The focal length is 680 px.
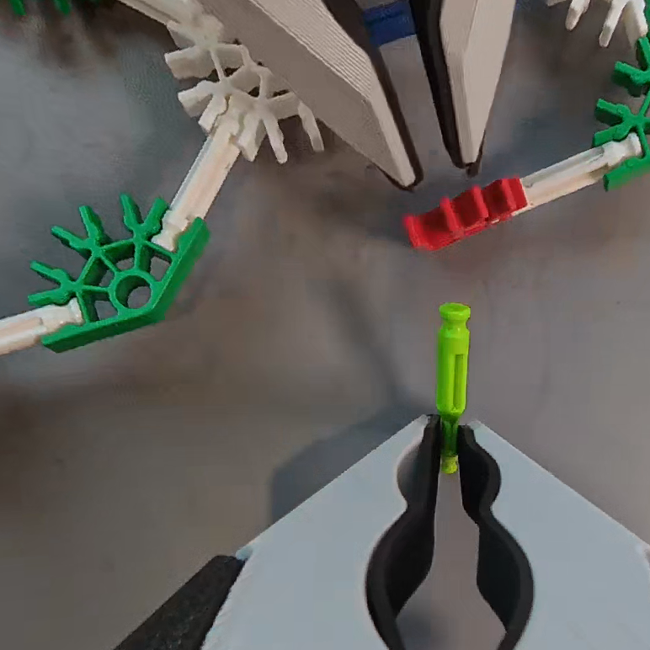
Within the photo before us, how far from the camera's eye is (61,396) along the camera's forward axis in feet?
0.532

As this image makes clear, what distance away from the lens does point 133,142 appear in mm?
168

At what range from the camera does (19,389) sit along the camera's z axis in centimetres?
16.3

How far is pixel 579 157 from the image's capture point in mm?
144

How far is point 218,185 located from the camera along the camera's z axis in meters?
0.151

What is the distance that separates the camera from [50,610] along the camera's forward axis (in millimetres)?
156

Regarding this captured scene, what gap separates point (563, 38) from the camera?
0.536 feet

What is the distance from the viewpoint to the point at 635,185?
0.520ft

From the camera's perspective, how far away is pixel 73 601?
15.6 centimetres
